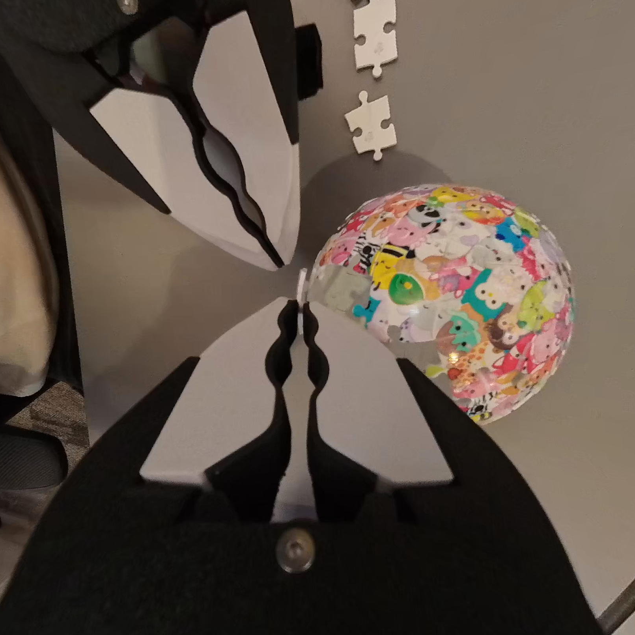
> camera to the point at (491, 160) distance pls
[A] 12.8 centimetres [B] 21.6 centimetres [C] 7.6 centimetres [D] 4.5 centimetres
[B] 21.6 centimetres
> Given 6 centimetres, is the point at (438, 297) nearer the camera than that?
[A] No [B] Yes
[A] No
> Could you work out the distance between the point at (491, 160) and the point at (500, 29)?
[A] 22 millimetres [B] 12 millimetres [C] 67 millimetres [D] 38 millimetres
[C] 67 millimetres
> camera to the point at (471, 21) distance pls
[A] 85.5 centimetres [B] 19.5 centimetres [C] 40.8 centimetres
[B] 19.5 centimetres
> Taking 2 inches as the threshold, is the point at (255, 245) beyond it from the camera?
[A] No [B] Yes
[B] Yes
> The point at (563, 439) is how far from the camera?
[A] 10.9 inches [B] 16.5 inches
[A] 10.9 inches
